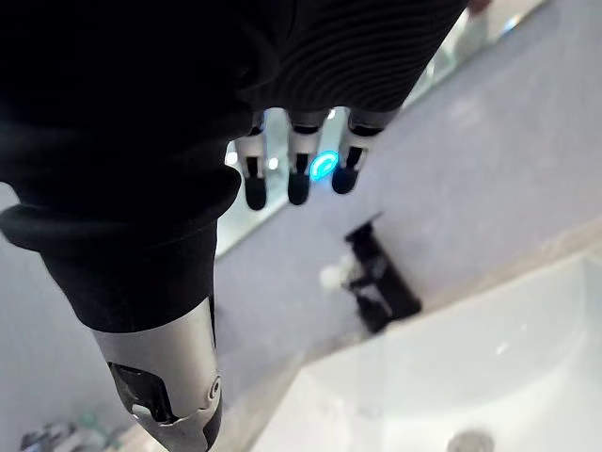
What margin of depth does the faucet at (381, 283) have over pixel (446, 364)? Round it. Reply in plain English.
Along the depth axis, the faucet at (381, 283) lies beyond pixel (446, 364) by 4 in.
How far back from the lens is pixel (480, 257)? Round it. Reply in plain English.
The camera is separated from pixel (480, 257) by 20 in.
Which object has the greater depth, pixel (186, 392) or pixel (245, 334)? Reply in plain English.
Out of pixel (186, 392) and pixel (245, 334), the one further from the camera is pixel (245, 334).
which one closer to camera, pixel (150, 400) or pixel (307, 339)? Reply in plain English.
Comparing pixel (150, 400) and pixel (307, 339), the smaller distance from the camera belongs to pixel (150, 400).
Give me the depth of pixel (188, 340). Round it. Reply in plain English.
Relative to the camera, pixel (188, 340) sits at a depth of 3 in.
